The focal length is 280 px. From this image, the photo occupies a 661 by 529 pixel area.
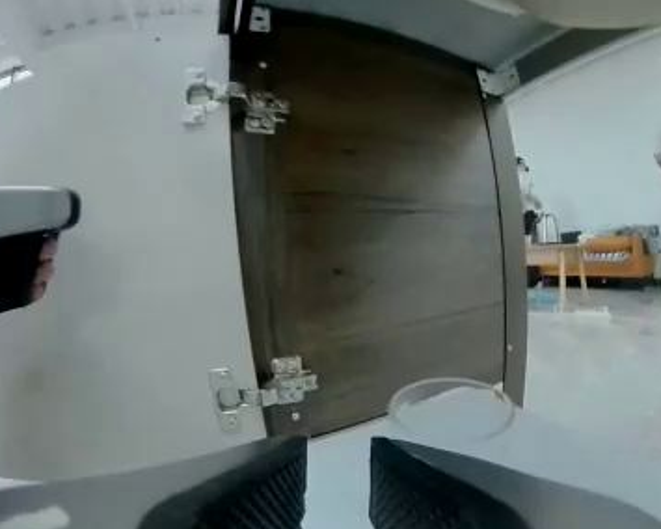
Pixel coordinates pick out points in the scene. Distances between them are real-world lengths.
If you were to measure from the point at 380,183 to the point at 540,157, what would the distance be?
437.1cm

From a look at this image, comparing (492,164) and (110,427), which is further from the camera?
(492,164)

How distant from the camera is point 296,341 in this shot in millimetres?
286

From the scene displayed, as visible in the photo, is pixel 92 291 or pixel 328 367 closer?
pixel 92 291

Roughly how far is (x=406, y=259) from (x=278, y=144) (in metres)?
0.200

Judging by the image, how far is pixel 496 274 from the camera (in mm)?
401

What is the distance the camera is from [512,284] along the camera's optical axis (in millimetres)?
413

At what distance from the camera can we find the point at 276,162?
289 mm

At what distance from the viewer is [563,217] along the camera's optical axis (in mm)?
3099

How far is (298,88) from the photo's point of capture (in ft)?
0.992

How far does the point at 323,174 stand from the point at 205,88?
148mm

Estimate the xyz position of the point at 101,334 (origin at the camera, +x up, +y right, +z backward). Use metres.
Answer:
(-0.055, -0.201, -0.204)

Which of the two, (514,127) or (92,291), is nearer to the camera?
(92,291)

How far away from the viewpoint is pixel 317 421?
28.8cm

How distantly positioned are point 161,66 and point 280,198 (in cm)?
18.6

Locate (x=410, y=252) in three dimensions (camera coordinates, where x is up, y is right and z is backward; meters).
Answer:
(0.016, 0.100, -0.347)

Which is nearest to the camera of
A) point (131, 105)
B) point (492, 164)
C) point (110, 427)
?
point (110, 427)

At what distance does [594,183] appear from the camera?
2.651 meters

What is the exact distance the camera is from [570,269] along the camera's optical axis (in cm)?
227.6

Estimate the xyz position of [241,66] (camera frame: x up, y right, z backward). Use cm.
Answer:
(22.2, -9.9, -28.0)

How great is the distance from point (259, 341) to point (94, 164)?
0.232 meters

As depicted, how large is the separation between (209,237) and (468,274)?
337 mm

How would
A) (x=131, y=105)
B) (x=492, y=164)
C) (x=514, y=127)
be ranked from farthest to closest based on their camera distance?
1. (x=514, y=127)
2. (x=492, y=164)
3. (x=131, y=105)
